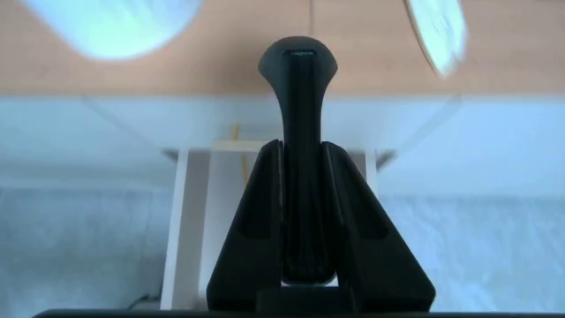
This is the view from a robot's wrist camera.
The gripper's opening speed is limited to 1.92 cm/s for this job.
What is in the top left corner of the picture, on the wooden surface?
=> It is a blurry white object with a rounded edge, only partly in view.
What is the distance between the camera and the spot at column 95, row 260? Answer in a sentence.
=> By my estimate, the spot at column 95, row 260 is 38.7 in from the camera.
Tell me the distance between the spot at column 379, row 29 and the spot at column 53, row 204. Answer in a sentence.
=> The 3D distance between the spot at column 379, row 29 and the spot at column 53, row 204 comes to 48.5 in.
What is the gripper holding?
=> A long, glossy black object
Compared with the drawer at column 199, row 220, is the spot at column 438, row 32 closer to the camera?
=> Yes.
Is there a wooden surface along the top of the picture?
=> Yes, a light brown wooden surface runs along the top.
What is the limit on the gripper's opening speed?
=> The gripper's opening speed is limited to 1.92 cm/s.
